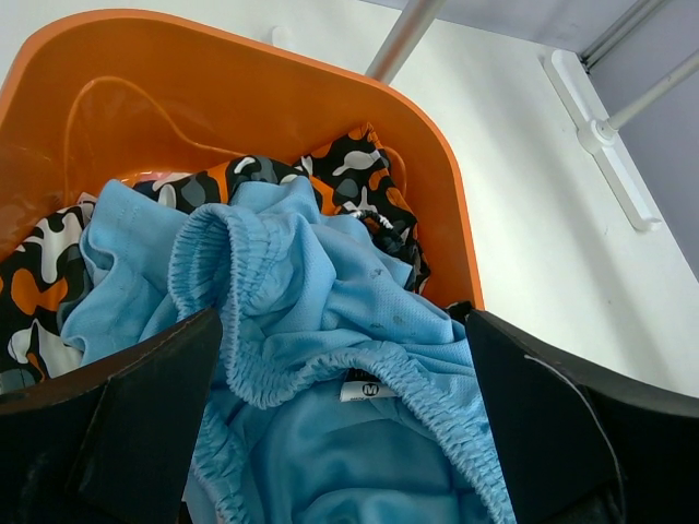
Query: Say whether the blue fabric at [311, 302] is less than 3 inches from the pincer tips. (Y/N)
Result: N
